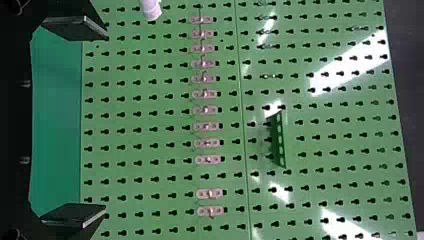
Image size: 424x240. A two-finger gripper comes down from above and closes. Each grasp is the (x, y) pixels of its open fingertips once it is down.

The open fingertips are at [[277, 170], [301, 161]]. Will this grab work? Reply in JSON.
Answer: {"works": false, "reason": "off_balance"}

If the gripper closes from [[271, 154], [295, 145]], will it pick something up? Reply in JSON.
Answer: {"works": true}

